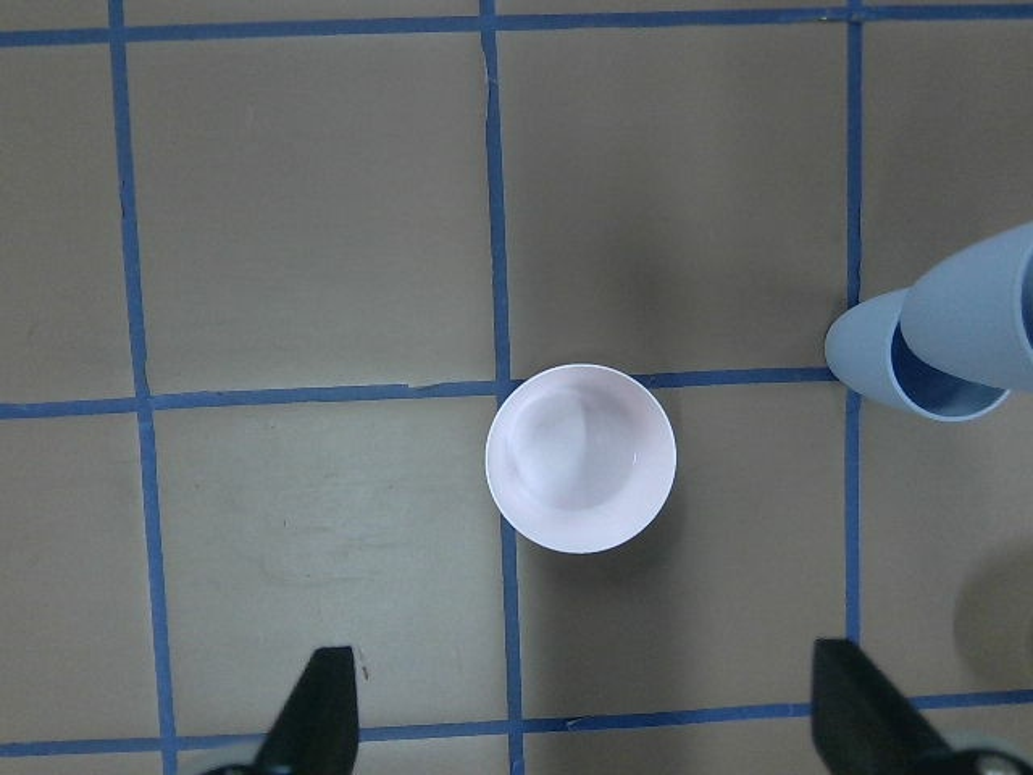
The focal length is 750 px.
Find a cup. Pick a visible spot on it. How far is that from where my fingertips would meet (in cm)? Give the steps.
Where the fingertips would meet: at (578, 659), depth ~ 16.0 cm
Cup: at (869, 356), depth ~ 43.4 cm
Forward = object depth - fingertip depth = 43.4 - 16.0 = 27.4 cm
Right of the fingertips ~ 19.0 cm
Down from the fingertips ~ -7.8 cm
Total distance = sqrt(forward**2 + right**2 + down**2) = sqrt(27.4**2 + 19.0**2 + (-7.8)**2) = 34.2 cm
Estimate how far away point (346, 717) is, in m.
0.139
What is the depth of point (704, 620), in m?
0.520
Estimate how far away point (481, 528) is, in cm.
51.0
